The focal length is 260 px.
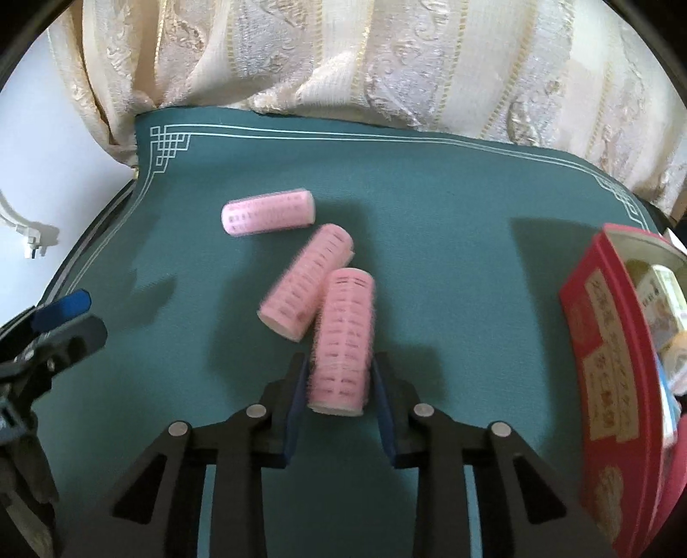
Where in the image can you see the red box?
(601, 364)

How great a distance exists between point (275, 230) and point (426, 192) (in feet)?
0.425

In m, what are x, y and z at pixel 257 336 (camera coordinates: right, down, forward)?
(-0.048, 0.026, 0.149)

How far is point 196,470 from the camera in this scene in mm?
58

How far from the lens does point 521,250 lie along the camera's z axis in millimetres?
156

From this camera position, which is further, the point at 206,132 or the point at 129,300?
the point at 206,132

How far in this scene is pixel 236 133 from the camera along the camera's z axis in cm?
31.6

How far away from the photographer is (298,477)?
101 mm

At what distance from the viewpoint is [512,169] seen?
0.215 meters

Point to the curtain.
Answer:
[344, 55]

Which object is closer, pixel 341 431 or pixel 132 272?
pixel 341 431

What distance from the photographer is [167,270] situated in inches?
7.91

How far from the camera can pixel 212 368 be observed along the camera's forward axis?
0.462ft

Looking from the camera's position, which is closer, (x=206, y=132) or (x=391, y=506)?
(x=391, y=506)

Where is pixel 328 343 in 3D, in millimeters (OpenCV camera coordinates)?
(-5, 22, 114)

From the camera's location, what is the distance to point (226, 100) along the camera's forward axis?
11.13 inches

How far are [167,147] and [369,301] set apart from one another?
41.5 cm

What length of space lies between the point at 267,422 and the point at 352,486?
58mm

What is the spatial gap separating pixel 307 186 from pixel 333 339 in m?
0.173
